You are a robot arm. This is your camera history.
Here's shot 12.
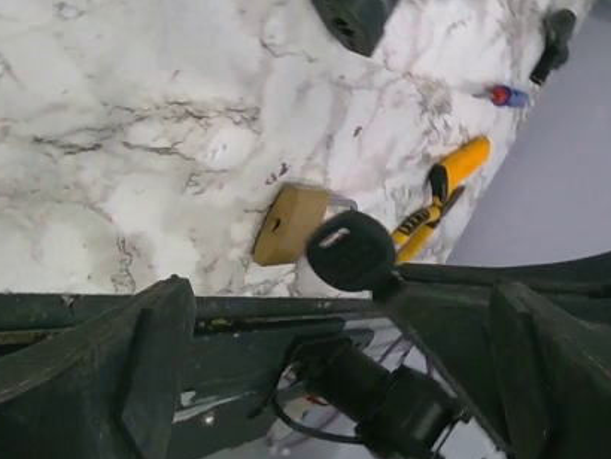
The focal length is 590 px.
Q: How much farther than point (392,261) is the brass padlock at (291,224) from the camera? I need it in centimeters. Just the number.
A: 19.3
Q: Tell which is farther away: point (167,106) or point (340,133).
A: point (340,133)
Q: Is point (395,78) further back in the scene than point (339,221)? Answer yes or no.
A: Yes.
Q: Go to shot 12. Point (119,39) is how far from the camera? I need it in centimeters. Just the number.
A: 23.2
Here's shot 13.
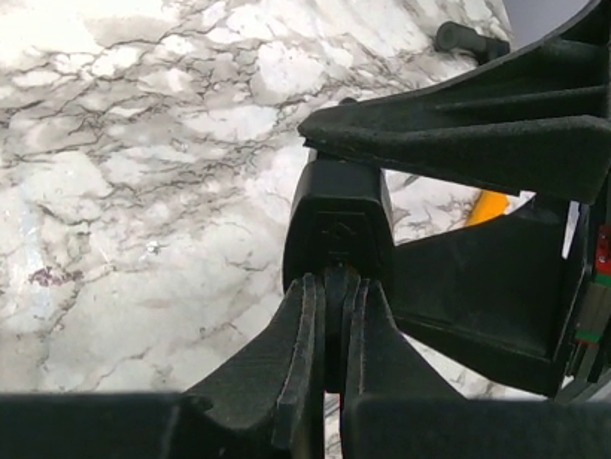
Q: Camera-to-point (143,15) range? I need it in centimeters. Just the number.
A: 38.2
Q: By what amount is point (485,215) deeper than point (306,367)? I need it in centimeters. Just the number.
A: 44.8
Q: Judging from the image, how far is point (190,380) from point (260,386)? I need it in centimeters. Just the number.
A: 27.4
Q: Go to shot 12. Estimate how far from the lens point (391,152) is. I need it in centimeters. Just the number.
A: 48.7
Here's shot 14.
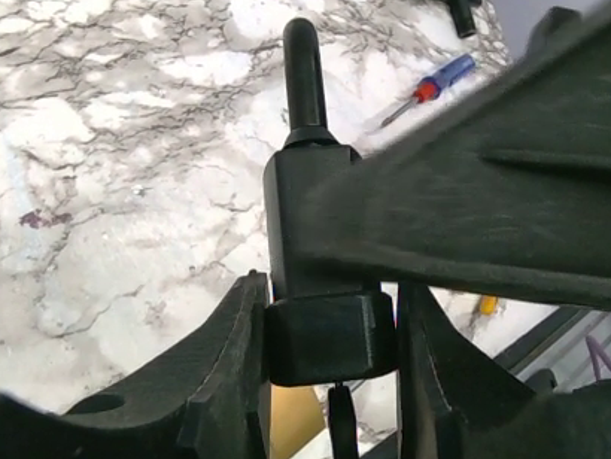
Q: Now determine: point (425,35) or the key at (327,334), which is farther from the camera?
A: point (425,35)
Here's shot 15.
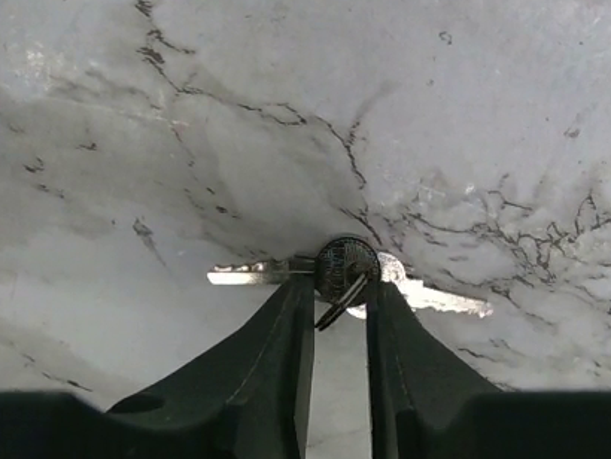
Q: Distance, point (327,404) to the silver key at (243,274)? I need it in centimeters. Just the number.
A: 5.2
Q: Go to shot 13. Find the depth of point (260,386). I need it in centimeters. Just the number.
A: 8.1
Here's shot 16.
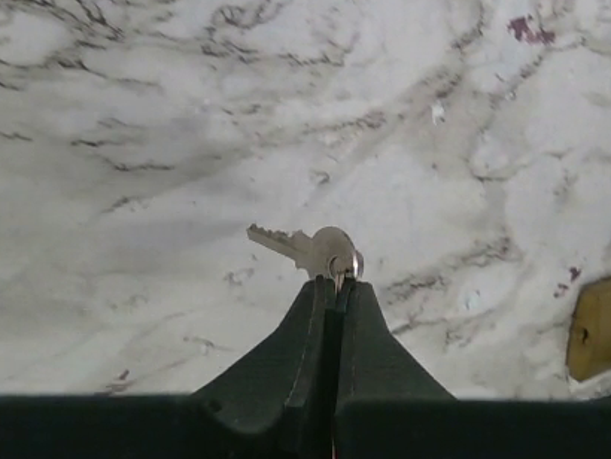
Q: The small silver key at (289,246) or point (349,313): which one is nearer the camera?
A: point (349,313)
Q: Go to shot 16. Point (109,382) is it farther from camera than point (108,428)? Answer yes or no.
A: Yes.
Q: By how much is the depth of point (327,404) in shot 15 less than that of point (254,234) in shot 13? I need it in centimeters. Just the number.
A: 21.4
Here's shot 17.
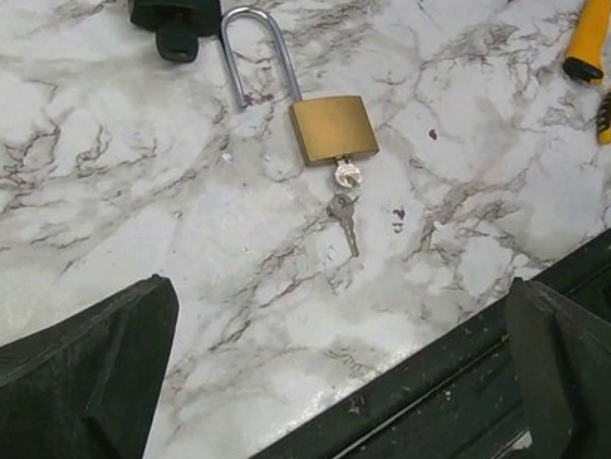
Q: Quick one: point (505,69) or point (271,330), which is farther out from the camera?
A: point (505,69)
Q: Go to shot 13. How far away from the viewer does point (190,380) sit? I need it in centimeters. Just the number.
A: 34.0
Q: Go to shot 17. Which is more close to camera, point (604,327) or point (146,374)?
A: point (604,327)
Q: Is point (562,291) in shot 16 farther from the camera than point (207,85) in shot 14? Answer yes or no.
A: No.
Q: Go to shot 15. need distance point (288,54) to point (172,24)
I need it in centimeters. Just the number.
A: 2.6
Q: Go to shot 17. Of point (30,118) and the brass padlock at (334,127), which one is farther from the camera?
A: brass padlock at (334,127)
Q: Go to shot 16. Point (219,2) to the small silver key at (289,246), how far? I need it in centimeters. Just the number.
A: 7.5
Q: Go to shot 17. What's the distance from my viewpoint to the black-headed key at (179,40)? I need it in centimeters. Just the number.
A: 38.0
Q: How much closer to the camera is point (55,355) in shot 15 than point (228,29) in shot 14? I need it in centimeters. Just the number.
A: 26.1
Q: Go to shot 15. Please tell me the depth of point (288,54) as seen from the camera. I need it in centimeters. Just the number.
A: 13.2
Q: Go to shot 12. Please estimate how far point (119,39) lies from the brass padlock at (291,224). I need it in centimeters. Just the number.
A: 17.3
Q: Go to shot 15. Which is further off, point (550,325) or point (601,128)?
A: point (550,325)
